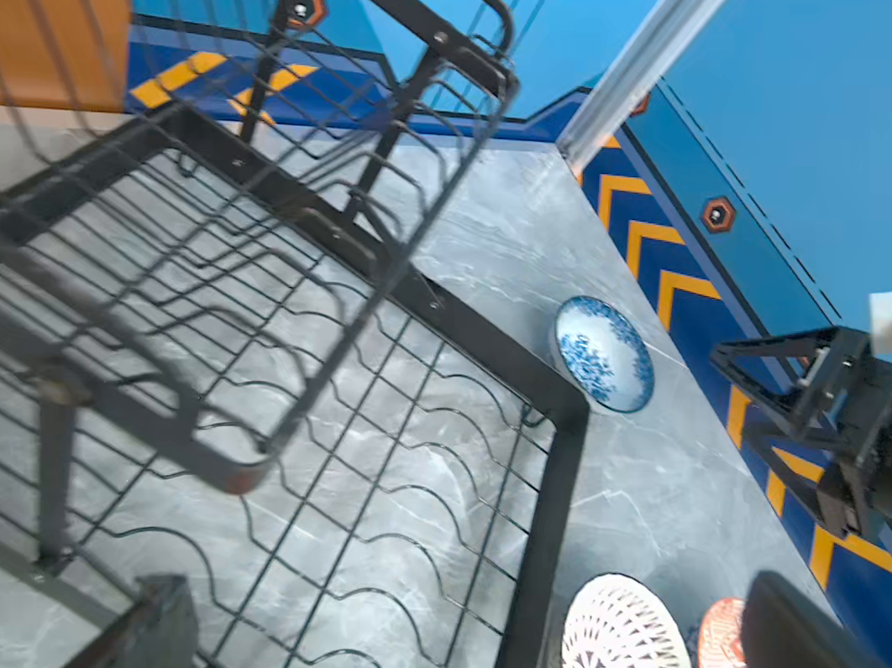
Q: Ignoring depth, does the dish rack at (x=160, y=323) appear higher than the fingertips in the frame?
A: yep
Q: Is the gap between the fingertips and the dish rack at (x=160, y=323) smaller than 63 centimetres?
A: yep
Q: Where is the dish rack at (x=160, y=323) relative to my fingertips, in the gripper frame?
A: left by 21.9 centimetres, down by 11.7 centimetres and forward by 29.1 centimetres
